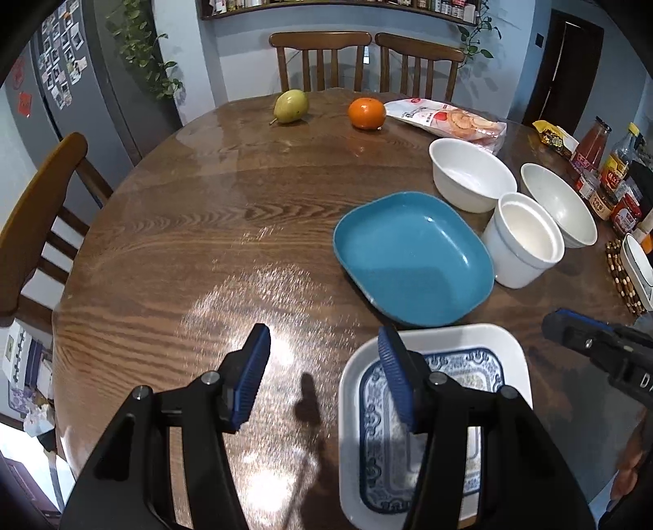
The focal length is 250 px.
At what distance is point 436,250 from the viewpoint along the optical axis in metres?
0.222

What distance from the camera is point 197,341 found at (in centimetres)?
17.9

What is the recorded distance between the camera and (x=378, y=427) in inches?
5.57

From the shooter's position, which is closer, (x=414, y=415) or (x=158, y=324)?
(x=414, y=415)

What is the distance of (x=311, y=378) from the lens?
6.54 inches

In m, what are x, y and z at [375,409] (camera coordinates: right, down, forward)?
(0.032, 0.098, 0.148)

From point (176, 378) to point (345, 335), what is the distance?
0.144 m

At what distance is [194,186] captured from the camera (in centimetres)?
28.8

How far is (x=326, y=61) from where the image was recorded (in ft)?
2.823

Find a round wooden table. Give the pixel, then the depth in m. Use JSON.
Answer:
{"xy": [163, 244], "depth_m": 0.236}

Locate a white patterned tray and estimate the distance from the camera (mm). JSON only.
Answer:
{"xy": [393, 448], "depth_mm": 133}

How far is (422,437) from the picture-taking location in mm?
134

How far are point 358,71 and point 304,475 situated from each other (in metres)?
1.251

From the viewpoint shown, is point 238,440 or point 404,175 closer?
point 238,440

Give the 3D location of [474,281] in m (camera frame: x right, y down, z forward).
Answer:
(0.132, 0.013, 0.197)

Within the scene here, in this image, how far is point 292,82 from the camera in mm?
1007

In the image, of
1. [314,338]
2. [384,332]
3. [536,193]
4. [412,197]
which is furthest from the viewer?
[536,193]

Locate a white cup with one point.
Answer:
(526, 241)

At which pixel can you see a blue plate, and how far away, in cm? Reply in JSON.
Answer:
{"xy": [412, 257], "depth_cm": 21.9}

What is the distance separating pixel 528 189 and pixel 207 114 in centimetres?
60.7

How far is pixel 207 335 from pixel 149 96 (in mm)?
1265
